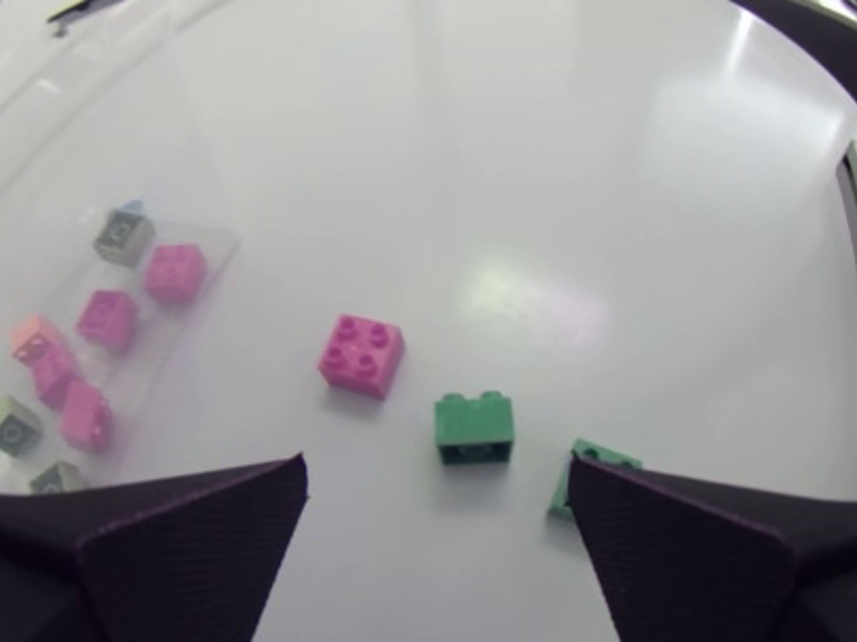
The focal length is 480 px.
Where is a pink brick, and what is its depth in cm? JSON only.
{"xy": [359, 360], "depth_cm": 21.8}
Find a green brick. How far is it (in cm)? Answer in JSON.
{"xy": [471, 419], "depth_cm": 18.9}
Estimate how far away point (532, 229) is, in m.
0.277
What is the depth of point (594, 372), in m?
0.229
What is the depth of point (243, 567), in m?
0.074
